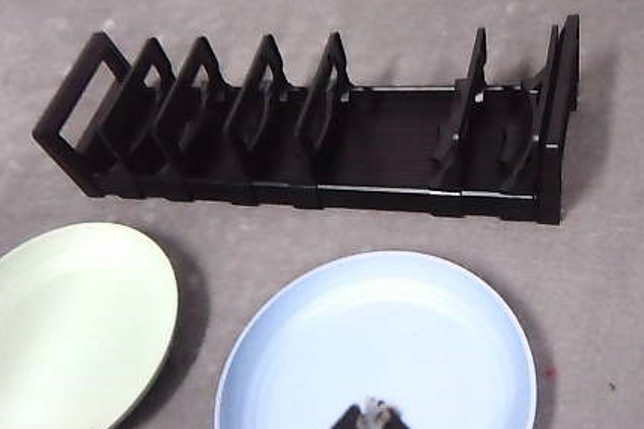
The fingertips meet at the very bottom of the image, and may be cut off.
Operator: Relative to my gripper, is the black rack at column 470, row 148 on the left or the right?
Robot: For the black rack at column 470, row 148, it's right.
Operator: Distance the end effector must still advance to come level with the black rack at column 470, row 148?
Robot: Estimated 398 mm.
